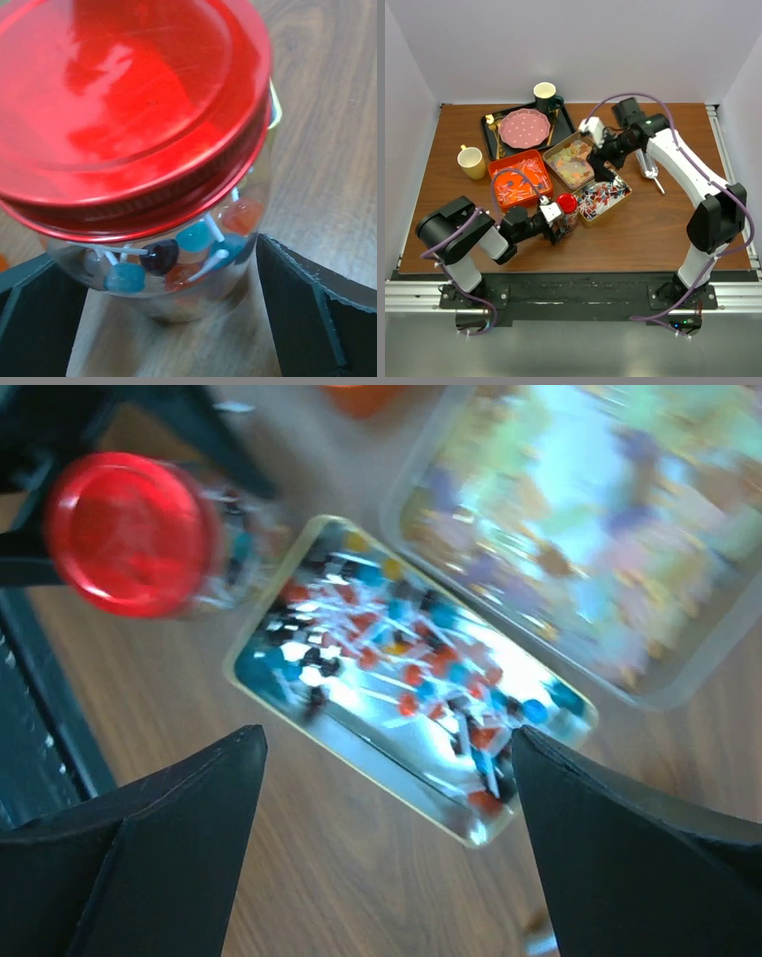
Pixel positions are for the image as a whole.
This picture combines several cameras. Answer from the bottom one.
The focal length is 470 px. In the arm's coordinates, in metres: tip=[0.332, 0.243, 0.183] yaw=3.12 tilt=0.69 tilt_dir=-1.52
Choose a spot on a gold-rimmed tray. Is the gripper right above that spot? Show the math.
Gold-rimmed tray: pixel (405, 671)
Spot straight below the gripper: (404, 659)
Offset right in the picture ≈ 0.001 m
Offset up in the picture ≈ -0.008 m
Picture right, in the arm's axes = (cos(yaw), sin(yaw)) = (cos(3.12), sin(3.12)) = (-1.000, 0.022)
Picture up, in the arm's axes = (-sin(yaw), cos(yaw)) = (-0.022, -1.000)
Move = offset right * picture right + offset up * picture up = 0.001 * (-1.000, 0.022) + (-0.008) * (-0.022, -1.000) = (-0.001, 0.008) m
Target = tip + move = (0.332, 0.243) + (-0.001, 0.008) = (0.331, 0.251) m
Length of the move = sqrt((-0.001)^2 + 0.008^2) = 0.008 m
Lined up (within 0.02 m)? 0.008 < 0.02, so yes
